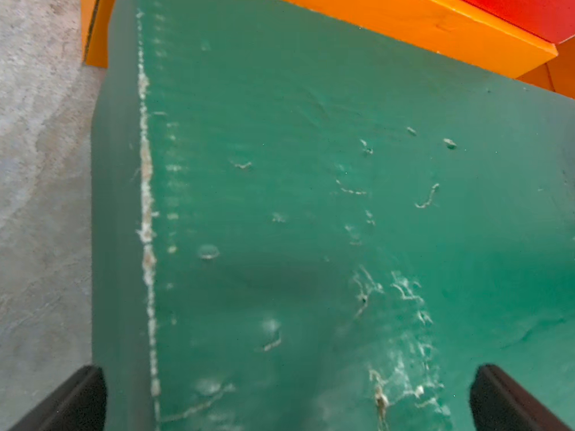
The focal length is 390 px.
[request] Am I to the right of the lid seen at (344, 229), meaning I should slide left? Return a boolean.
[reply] false
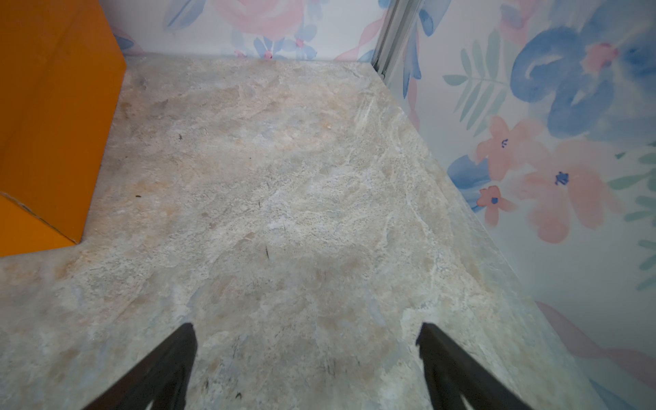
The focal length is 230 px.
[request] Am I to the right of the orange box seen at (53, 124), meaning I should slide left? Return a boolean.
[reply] true
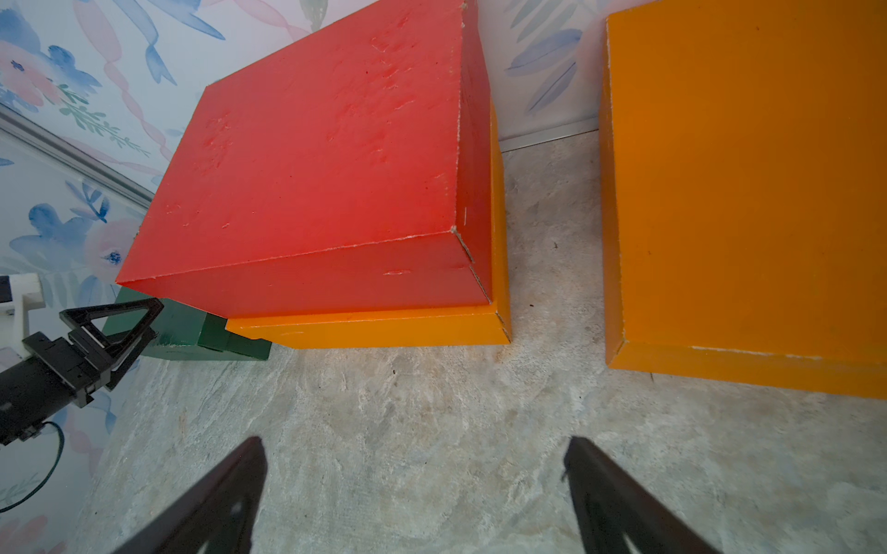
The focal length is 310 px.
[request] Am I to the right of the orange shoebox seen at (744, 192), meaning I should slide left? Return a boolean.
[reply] false
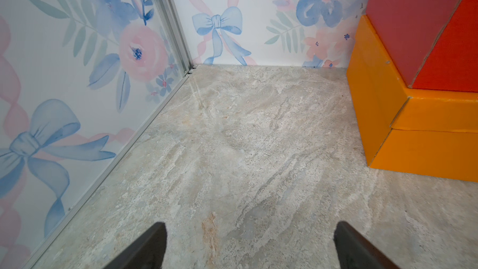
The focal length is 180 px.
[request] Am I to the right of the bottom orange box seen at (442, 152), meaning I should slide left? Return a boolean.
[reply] false
